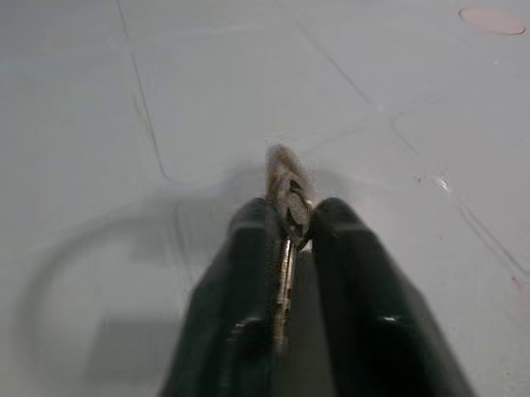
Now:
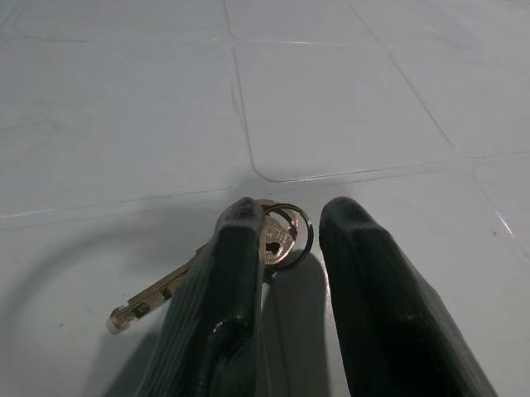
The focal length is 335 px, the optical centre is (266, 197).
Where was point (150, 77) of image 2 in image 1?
[44, 103]
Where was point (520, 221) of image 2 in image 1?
[442, 163]
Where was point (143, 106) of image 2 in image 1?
[39, 136]
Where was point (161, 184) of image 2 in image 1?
[65, 214]
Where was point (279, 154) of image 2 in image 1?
[189, 153]
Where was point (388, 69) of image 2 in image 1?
[298, 38]
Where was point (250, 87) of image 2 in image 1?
[153, 90]
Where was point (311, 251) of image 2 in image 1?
hidden
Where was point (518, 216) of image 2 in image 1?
[440, 158]
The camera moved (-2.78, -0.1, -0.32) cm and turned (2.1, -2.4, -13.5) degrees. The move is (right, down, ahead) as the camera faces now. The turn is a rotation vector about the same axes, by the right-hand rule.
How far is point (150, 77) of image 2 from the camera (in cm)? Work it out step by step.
Same point in image 1: (44, 103)
Lens distortion: small
Corrected for the turn = (44, 103) rotated by (-2.1, 2.4, 13.5) degrees = (91, 73)
Shift in x = 91 - 150 = -59 px
Pixels from centre = 91 - 266 = -175 px
Depth = (focal length * move right - pixels from centre * move ahead) / shift = (335 * (-2.78) - (-175) * (-0.32)) / (-59) = (-931.3 - 56) / (-59) = -987.3 / (-59) = 16.7 cm
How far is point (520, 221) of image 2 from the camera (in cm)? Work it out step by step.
Same point in image 1: (442, 163)
Lens distortion: small
Corrected for the turn = (442, 163) rotated by (-2.1, 2.4, 13.5) degrees = (462, 219)
Shift in x = 462 - 520 = -58 px
Pixels from centre = 462 - 266 = 196 px
Depth = (focal length * move right - pixels from centre * move ahead) / shift = (335 * (-2.78) - 196 * (-0.32)) / (-58) = (-931.3 - (-62.72)) / (-58) = -868.58 / (-58) = 15.0 cm
